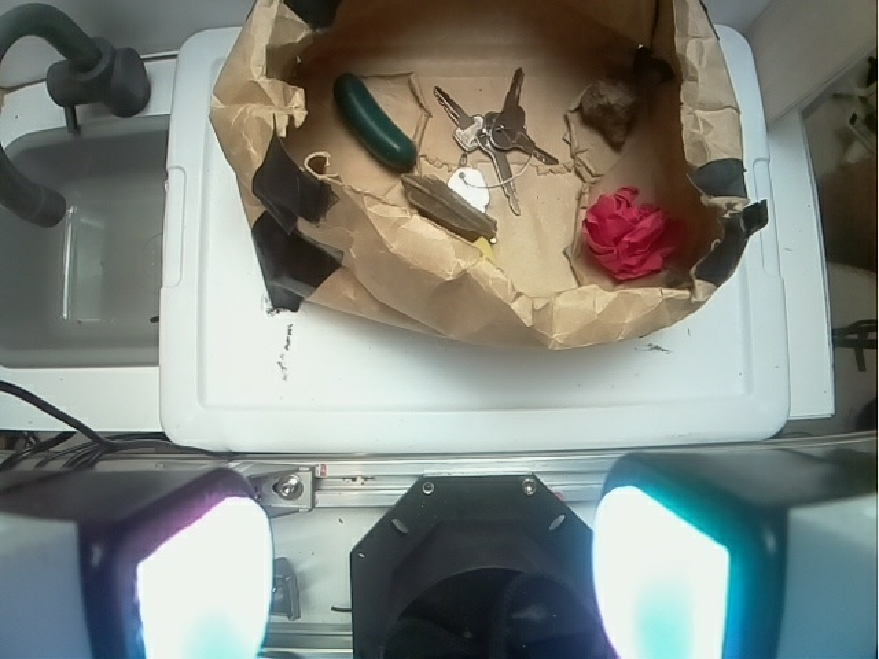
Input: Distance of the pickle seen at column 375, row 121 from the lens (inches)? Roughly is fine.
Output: 11 inches.
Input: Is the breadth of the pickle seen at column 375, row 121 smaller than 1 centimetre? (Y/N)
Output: N
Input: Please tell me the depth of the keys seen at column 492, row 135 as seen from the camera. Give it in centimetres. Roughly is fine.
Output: Somewhere near 30 centimetres.
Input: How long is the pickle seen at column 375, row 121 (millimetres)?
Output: Around 75 millimetres long.
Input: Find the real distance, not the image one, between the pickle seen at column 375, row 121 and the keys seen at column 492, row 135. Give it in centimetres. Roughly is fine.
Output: About 8 centimetres apart.
